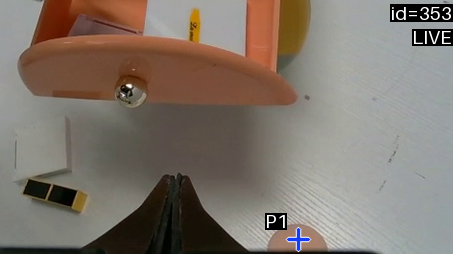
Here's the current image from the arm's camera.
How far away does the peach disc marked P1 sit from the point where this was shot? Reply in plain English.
The peach disc marked P1 is at a depth of 38 cm.
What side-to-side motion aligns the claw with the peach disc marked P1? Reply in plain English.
The lateral offset of the peach disc marked P1 from the gripper fingertips is 11 cm to the right.
